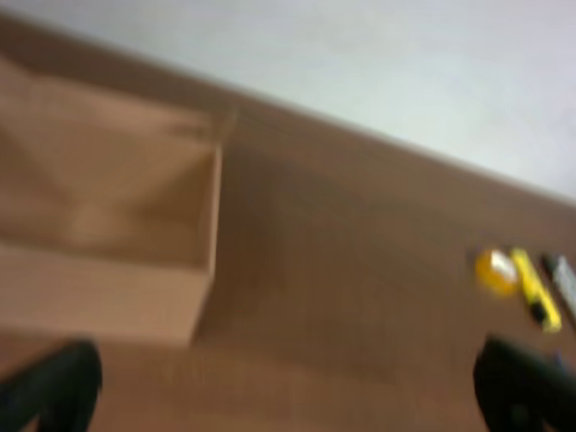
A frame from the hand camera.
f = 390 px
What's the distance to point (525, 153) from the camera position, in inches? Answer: 26.6 in or so.
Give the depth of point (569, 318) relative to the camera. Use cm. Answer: I'd estimate 50.1 cm.
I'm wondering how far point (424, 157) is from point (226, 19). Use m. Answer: Close to 0.382 m.
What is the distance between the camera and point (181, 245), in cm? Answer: Maybe 37.8 cm.
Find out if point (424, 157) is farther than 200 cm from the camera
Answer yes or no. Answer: No
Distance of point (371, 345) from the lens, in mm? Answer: Approximately 373 mm.
